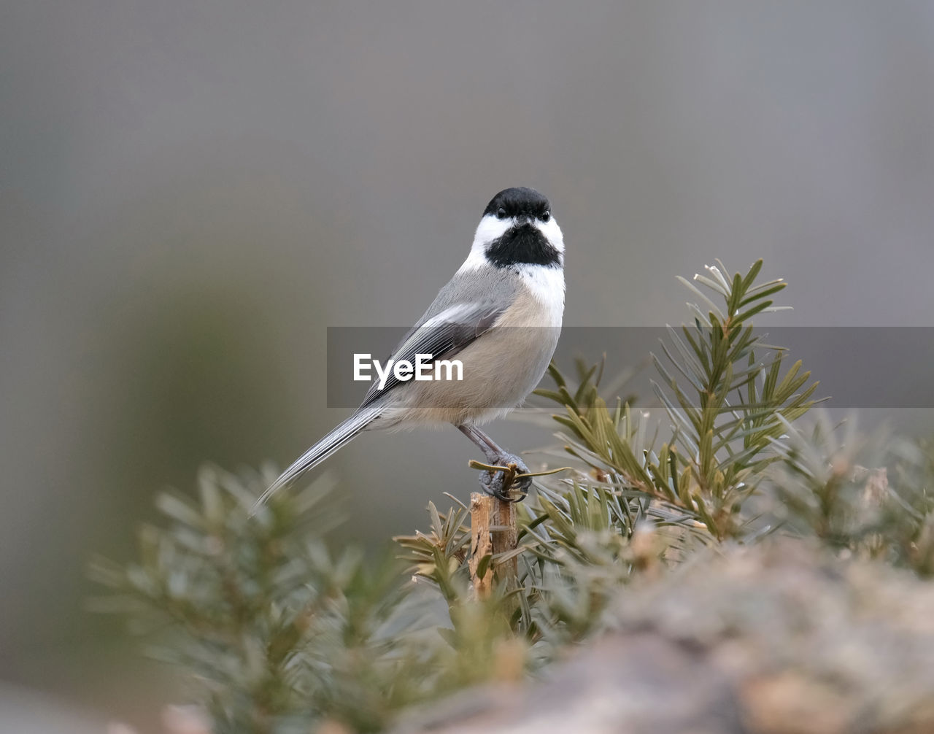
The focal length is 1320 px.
### Pick the farther one: the spot at x=712, y=478 or the chickadee at x=479, y=335. Reply in plain English.
The chickadee at x=479, y=335 is further.

### Can you tell how far the spot at x=726, y=627 is from the camera, in centimeters? Reply in plain English.
The spot at x=726, y=627 sits about 18.7 centimeters away.

### What's the z-distance of the spot at x=271, y=554 from the camera, in centimeters? Reply in plain English.
About 20.8 centimeters.

### Any idea how far the chickadee at x=479, y=335 is from the spot at x=271, y=554, in centimeters? Reply in plain English.
Straight line: 18.7 centimeters.

### The spot at x=582, y=629 is how far from the camera, in centimeters? Reply in plain English.
Its depth is about 20.7 centimeters.

### Kindly provide the distance between the spot at x=726, y=627 and the spot at x=712, y=478. Answer in centimeters. Reply in plain English.
Around 5.4 centimeters, point to point.

